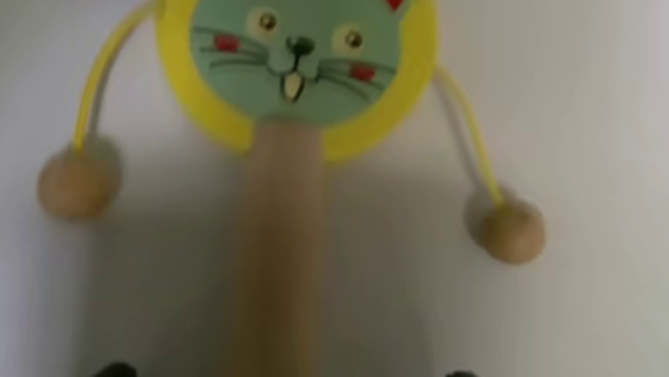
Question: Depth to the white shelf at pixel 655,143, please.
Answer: around 14.2 cm

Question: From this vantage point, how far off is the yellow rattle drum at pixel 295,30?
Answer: around 11.4 cm

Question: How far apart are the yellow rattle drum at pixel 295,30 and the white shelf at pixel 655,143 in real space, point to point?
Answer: around 9.1 cm

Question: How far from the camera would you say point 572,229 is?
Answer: around 13.5 cm

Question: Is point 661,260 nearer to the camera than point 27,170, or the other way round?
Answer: point 27,170

